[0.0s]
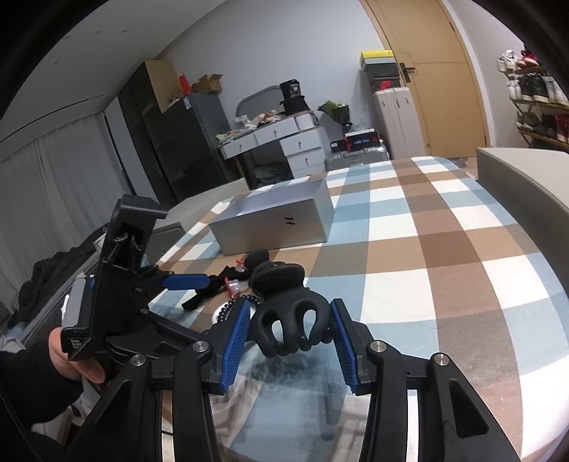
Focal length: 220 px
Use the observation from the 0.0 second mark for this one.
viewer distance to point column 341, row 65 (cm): 151.0
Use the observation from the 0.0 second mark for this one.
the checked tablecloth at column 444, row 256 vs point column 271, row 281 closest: point column 271, row 281
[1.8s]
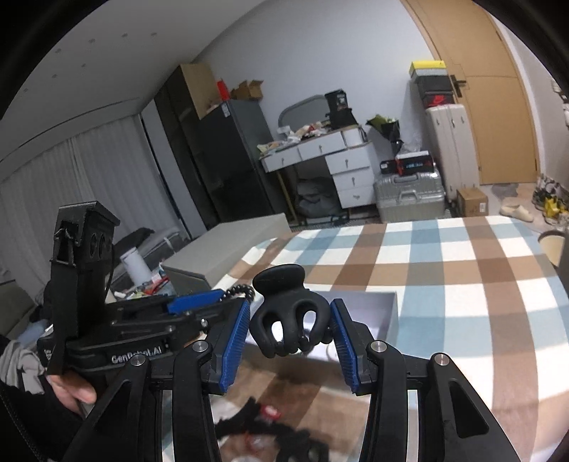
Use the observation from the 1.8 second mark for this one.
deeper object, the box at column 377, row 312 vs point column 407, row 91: point column 407, row 91
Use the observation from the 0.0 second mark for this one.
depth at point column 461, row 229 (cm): 21.0
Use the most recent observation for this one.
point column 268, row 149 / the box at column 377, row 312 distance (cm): 207.1
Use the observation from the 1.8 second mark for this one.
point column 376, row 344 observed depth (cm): 7.5
